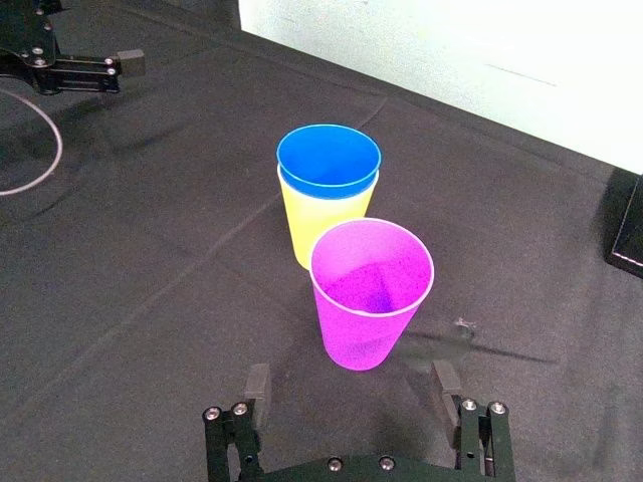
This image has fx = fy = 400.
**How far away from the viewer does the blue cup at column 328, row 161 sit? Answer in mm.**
277 mm

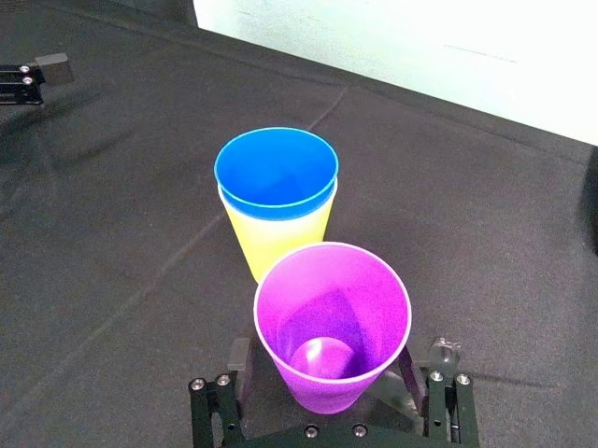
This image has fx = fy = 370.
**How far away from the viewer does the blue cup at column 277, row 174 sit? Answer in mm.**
227 mm

